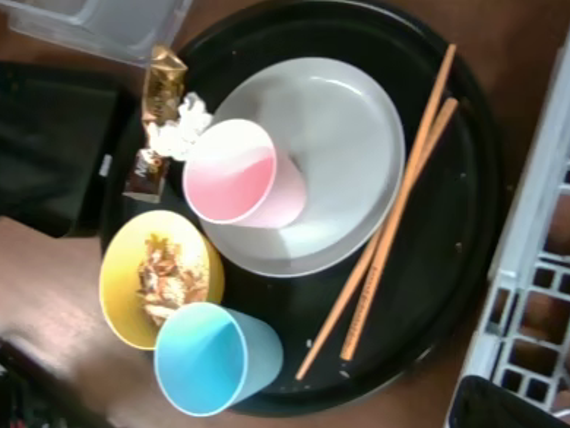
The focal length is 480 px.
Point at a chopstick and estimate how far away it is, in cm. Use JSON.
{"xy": [427, 124], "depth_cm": 34.2}
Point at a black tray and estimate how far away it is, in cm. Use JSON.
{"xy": [345, 28], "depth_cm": 41.0}
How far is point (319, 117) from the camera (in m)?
0.409
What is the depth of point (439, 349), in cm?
33.0
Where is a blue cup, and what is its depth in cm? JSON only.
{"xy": [218, 348], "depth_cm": 38.6}
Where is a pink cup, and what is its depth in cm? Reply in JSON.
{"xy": [241, 178], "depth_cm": 37.1}
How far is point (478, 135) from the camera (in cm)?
33.6
